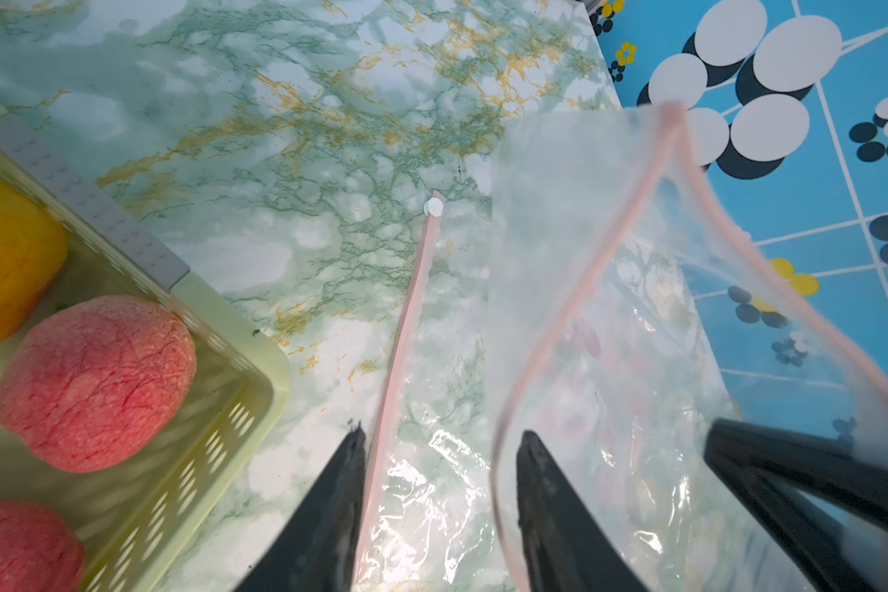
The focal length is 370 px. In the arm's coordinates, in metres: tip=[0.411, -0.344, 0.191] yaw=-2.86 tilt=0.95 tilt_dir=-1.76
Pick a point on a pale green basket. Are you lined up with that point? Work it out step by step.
Pale green basket: pixel (136, 507)
Spot straight below the gripper: (288, 412)
Gap right in the image ≈ -0.068 m
Gap up in the image ≈ -0.039 m
Image right, in the arm's axes = (cos(yaw), sin(yaw)) = (cos(-2.86), sin(-2.86)) = (-0.961, -0.278)
Image up, in the arm's axes = (-sin(yaw), cos(yaw)) = (0.278, -0.961)
Move = gap right × image right + gap up × image up = -0.068 × (-0.961, -0.278) + (-0.039) × (0.278, -0.961) = (0.055, 0.056) m
New position = tip + move = (0.411, -0.344) + (0.055, 0.056) = (0.466, -0.288) m
Distance to move = √(0.055² + 0.056²) = 0.078 m
Lined up (within 0.02 m)? 0.078 ≥ 0.02, so no
